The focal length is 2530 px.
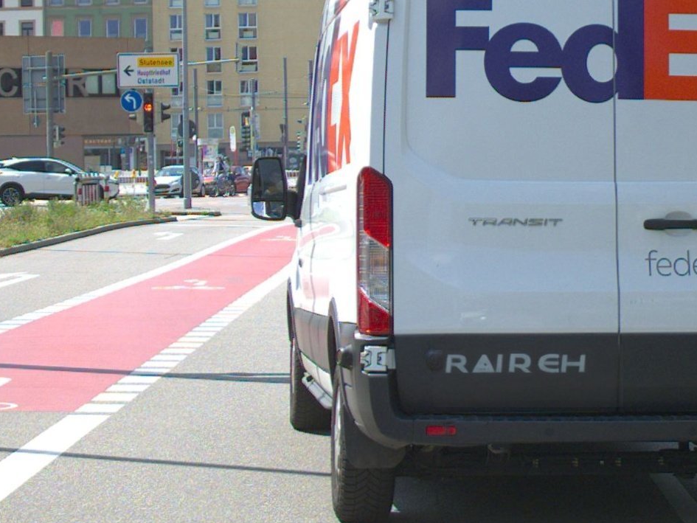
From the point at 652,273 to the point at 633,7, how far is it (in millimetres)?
986

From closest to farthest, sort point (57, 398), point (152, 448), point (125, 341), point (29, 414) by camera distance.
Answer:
point (152, 448) < point (29, 414) < point (57, 398) < point (125, 341)

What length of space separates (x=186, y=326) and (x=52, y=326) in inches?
48.5

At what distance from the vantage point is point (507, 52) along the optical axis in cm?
929

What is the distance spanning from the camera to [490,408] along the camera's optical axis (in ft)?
30.3

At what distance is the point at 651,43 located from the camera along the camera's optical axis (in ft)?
30.6

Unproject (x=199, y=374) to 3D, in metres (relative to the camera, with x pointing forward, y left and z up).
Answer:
(18.30, 1.07, -0.81)

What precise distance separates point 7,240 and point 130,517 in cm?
3168

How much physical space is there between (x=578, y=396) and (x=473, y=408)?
0.45 metres

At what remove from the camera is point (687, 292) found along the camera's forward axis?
30.5 feet

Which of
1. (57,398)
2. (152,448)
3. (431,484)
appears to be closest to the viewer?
(431,484)

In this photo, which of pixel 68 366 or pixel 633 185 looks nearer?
pixel 633 185

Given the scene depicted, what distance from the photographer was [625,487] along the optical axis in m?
10.3

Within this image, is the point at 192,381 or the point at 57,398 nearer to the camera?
the point at 57,398

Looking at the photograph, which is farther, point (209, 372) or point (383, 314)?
point (209, 372)

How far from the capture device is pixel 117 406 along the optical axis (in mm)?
15751

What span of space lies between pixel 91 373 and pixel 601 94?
9.38 m

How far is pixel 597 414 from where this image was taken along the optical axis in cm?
923

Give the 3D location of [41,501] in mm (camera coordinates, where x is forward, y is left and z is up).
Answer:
(11291, 1357, -1054)

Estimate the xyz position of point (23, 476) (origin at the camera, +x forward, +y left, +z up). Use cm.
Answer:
(1220, 155, -102)

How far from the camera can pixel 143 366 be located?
1897 centimetres

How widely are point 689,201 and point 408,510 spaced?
5.63 ft

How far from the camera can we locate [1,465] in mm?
12692
